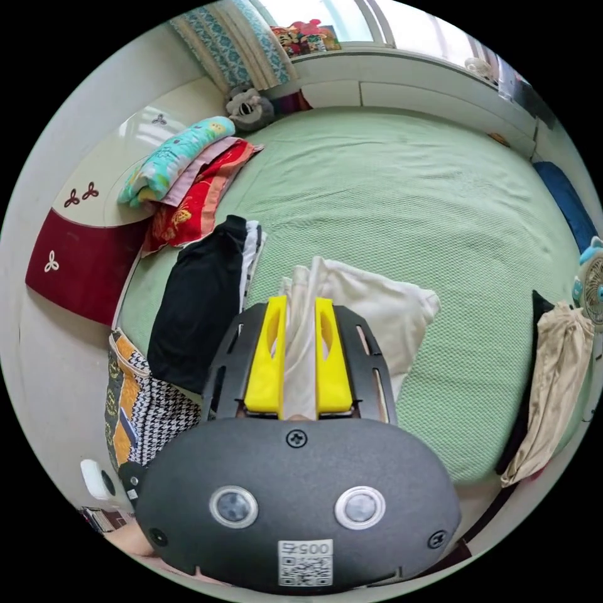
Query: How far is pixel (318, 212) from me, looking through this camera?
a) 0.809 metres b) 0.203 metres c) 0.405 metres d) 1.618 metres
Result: c
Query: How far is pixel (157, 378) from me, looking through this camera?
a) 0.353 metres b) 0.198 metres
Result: a
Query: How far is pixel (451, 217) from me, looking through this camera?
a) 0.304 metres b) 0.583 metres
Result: a
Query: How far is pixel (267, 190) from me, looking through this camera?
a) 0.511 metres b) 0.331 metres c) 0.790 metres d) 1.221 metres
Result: a
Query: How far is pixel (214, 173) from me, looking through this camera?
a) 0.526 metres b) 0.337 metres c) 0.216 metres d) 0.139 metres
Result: a
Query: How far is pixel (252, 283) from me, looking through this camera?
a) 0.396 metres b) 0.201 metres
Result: a
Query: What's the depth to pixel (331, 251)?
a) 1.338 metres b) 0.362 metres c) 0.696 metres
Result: b
